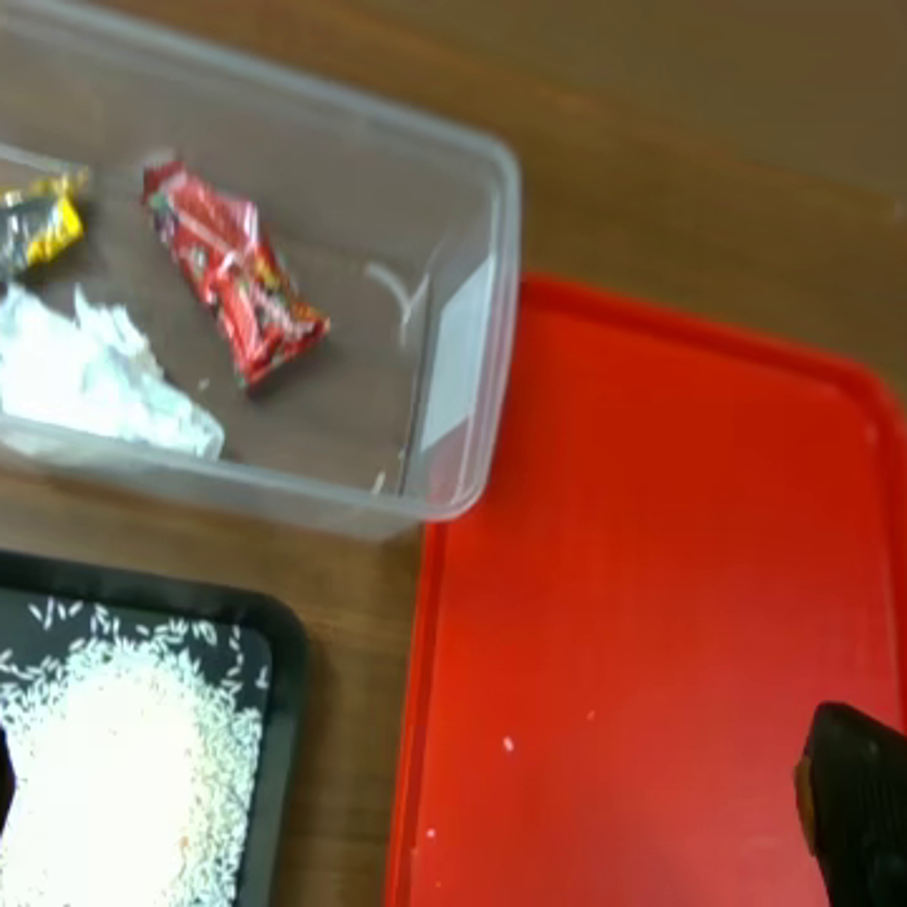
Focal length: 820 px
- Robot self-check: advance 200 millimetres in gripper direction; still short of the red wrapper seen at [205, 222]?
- yep
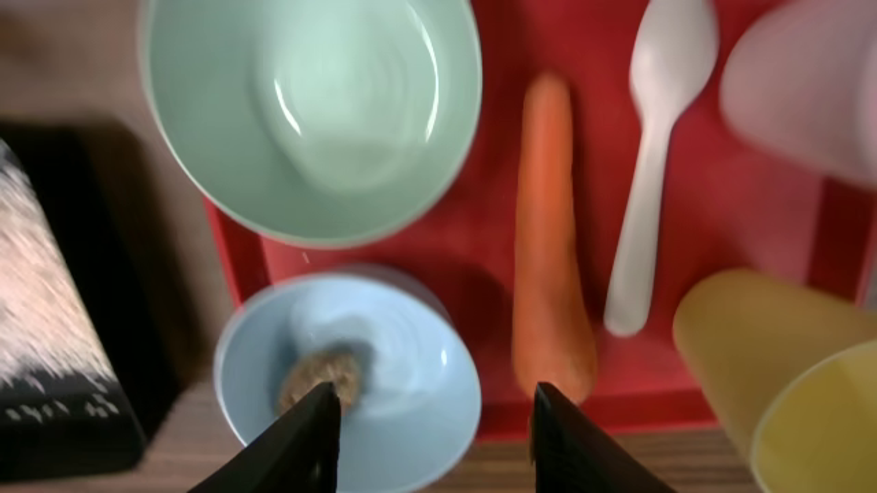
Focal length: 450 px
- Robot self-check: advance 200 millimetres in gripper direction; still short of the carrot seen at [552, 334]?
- nope
